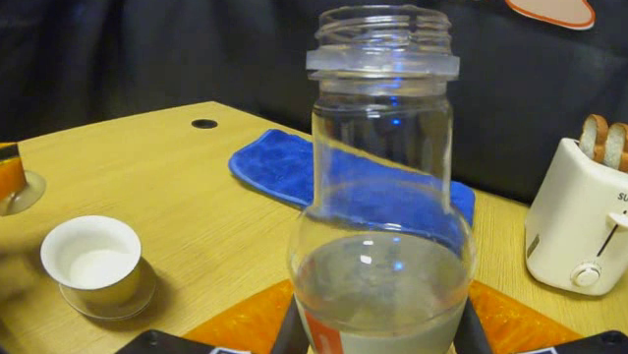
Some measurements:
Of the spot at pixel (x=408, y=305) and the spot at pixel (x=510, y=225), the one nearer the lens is the spot at pixel (x=408, y=305).
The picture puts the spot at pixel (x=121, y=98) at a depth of 998mm.
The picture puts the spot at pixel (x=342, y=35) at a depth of 72mm.
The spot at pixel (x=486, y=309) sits 100mm from the camera.
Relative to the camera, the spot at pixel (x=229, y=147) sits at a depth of 578mm.
